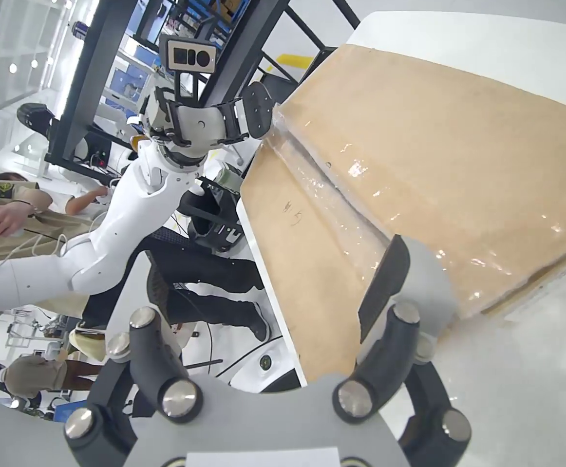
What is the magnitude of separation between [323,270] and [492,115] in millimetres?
160

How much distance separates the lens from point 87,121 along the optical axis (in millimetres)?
720

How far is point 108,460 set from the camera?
2.29 inches

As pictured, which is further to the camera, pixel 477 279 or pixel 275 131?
pixel 275 131

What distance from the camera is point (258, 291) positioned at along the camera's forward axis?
4.376 feet

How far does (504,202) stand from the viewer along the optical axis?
12.2cm

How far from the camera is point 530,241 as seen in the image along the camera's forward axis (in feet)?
0.36

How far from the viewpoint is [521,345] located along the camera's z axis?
0.21 metres

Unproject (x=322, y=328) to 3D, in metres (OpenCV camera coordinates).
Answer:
(0.030, 0.077, 0.186)

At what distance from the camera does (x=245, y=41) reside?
69.4cm

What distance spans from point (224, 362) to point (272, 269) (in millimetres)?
1405

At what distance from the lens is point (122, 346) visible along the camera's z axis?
7.2 centimetres

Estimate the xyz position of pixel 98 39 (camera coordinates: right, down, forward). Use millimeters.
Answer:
(-423, -441, 479)

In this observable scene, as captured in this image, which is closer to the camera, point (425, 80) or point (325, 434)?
point (325, 434)

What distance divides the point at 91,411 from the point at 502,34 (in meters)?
0.54

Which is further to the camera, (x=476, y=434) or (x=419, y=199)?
(x=476, y=434)

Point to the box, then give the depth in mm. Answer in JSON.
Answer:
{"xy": [413, 165], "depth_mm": 168}

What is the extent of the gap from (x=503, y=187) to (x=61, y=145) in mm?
842
